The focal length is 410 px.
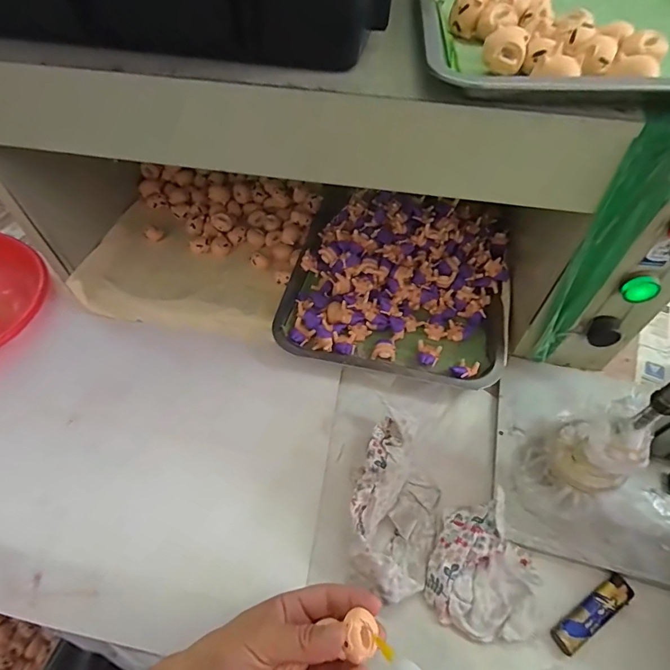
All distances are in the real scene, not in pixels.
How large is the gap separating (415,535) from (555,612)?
123 mm

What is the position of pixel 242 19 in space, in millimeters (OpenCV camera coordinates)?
(-63, -216, 283)

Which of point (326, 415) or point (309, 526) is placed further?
point (326, 415)

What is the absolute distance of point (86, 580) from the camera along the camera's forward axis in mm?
361

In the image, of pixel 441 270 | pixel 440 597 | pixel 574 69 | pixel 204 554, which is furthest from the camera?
pixel 441 270

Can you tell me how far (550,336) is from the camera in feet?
1.450

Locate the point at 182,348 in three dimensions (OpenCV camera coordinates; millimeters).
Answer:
(-183, 16, 494)

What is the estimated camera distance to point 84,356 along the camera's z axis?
0.507m

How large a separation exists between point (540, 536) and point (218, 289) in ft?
1.476

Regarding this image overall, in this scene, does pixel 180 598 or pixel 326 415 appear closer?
pixel 180 598

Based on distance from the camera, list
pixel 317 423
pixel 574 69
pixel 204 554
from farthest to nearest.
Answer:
pixel 317 423 → pixel 204 554 → pixel 574 69

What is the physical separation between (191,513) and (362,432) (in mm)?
186

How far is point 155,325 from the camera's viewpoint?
512mm

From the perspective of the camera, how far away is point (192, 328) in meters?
0.507

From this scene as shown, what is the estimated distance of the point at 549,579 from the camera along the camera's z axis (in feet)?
1.175

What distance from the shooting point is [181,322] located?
0.513m

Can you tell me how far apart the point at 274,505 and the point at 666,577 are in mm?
348

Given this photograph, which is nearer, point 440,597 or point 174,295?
point 440,597

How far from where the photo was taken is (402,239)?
511mm

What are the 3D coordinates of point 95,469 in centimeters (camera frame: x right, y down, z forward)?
(-23.9, 13.5, 41.3)

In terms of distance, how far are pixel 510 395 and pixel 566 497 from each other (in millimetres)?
113

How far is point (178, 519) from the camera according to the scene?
394 mm

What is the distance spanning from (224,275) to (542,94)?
410 mm
